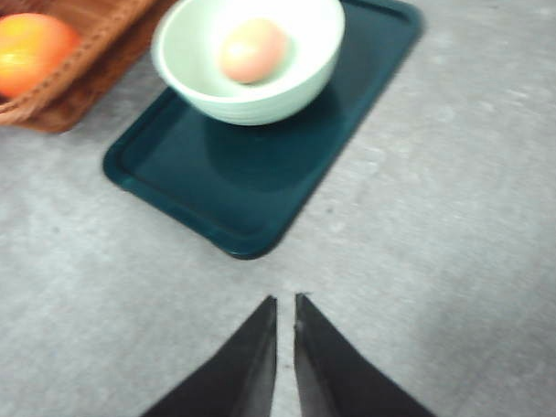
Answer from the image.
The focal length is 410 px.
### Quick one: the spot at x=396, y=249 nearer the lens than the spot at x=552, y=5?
yes

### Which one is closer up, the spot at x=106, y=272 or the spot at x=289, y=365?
the spot at x=289, y=365

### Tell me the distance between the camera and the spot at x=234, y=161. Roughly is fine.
315 millimeters

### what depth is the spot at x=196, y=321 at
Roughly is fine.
265 millimeters

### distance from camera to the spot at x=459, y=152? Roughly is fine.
293 millimeters

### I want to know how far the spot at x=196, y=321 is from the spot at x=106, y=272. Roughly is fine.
77 millimeters

